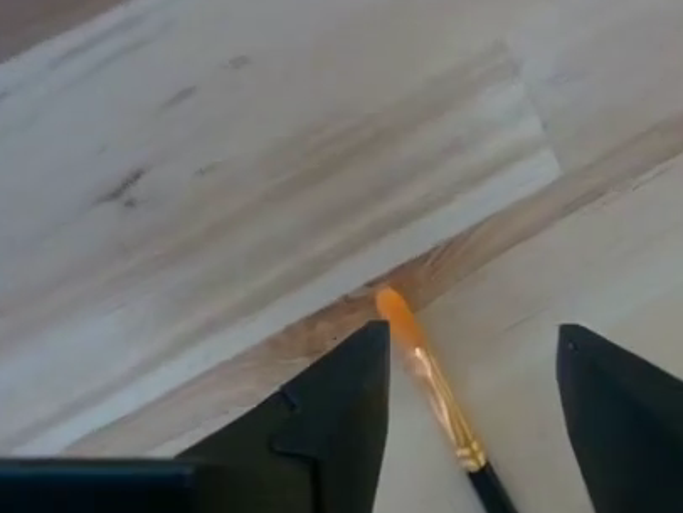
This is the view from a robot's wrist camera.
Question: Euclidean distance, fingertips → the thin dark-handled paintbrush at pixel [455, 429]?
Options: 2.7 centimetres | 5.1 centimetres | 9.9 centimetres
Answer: 5.1 centimetres

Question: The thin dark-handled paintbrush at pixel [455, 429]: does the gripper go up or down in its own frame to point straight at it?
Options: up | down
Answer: down

